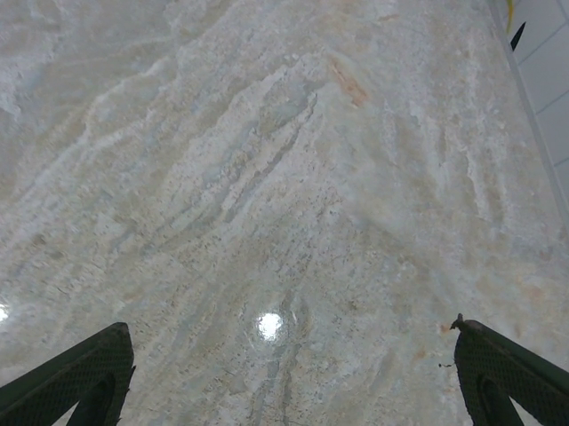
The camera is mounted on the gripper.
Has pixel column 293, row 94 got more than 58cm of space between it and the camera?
No

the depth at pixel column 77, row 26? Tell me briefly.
It's about 25.5cm away.

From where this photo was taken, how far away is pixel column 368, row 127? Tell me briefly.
Its depth is about 27.8cm.

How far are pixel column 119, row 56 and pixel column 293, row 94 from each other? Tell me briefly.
Straight line: 13.1cm.

